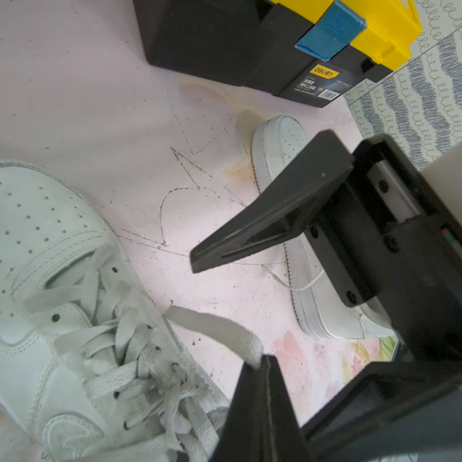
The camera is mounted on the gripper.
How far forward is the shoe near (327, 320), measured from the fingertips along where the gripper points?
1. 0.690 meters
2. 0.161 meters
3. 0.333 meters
2. 0.161 meters
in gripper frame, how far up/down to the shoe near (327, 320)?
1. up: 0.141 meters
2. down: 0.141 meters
2. down: 0.141 meters
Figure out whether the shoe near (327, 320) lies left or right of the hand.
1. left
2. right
2. right
